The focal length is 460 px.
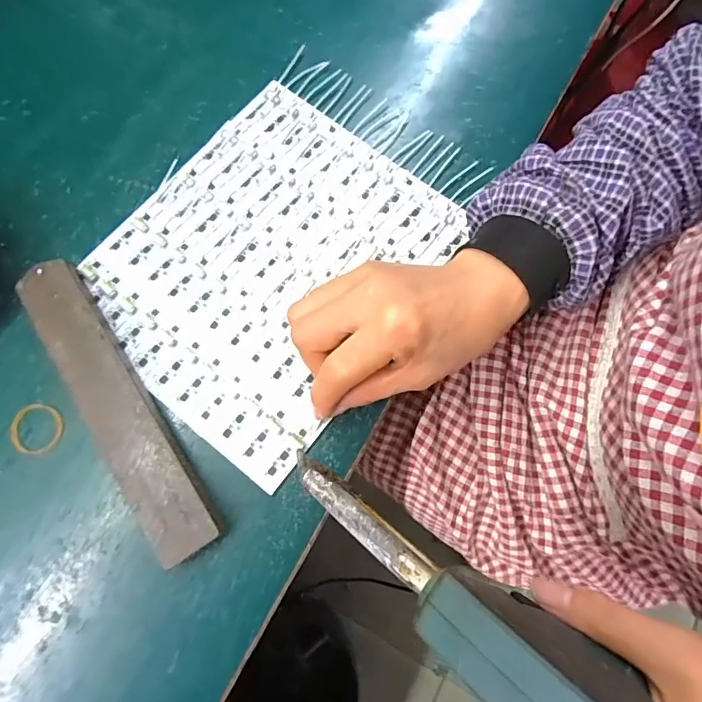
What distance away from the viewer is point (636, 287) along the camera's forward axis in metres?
0.324

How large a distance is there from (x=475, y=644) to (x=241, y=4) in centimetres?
45.6

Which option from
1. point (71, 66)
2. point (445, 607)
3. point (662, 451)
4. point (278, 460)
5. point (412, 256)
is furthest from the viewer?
point (71, 66)

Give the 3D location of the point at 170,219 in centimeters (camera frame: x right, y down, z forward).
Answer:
(-12.5, -9.2, 32.0)

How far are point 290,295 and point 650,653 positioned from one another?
257mm

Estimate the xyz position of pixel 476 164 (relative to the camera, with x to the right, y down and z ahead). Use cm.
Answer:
(9.2, -13.7, 33.5)

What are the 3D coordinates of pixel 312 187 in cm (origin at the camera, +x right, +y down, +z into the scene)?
(-2.8, -11.7, 32.8)

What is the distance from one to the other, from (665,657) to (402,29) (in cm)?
43.3

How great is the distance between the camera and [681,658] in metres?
0.183

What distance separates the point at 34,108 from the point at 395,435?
0.367 m

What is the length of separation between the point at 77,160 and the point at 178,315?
0.142 m

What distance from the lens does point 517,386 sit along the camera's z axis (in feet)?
1.184

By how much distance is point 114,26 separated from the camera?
0.356m

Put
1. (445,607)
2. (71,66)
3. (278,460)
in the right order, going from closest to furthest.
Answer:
(445,607)
(278,460)
(71,66)

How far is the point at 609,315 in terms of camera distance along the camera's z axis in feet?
1.114

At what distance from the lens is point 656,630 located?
0.191 m

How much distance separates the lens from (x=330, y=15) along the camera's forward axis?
0.366m

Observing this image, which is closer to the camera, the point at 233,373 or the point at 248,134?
the point at 233,373

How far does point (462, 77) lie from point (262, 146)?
0.544ft

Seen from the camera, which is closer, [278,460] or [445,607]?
[445,607]

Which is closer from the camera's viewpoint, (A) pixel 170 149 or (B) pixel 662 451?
(B) pixel 662 451

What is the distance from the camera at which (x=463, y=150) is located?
0.339 metres

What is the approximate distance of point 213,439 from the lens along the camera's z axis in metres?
0.285
